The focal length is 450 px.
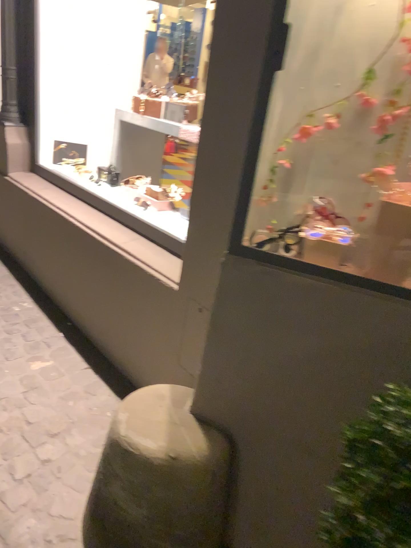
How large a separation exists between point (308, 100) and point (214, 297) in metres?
0.56

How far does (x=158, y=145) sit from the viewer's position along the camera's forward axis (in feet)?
9.30

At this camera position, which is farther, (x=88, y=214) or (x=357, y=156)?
(x=88, y=214)

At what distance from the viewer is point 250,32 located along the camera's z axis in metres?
1.22

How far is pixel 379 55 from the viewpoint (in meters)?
1.07

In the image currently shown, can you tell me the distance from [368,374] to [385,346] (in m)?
0.08

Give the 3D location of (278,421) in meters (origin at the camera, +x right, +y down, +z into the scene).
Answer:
(0.20, 0.43, 1.26)

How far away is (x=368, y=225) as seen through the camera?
3.70 ft

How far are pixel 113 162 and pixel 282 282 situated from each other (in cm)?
218

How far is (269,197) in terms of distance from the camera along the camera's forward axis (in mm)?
1249

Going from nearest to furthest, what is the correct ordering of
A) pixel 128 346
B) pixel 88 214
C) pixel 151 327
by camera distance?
1. pixel 151 327
2. pixel 128 346
3. pixel 88 214

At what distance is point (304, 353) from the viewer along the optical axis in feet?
3.86

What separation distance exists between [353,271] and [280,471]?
2.04ft

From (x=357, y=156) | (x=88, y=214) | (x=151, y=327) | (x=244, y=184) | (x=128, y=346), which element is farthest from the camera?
(x=88, y=214)

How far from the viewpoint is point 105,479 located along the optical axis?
50.0 inches

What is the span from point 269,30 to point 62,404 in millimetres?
1522

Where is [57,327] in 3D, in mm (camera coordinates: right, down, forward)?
(-752, 304, 2322)

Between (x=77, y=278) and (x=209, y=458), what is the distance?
4.48 ft

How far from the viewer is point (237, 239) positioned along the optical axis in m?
1.31

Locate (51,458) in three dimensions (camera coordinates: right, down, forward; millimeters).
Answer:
(-539, 668, 1594)

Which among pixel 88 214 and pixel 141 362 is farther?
pixel 88 214

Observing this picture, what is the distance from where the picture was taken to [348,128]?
1.14 metres

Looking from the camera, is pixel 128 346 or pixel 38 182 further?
pixel 38 182
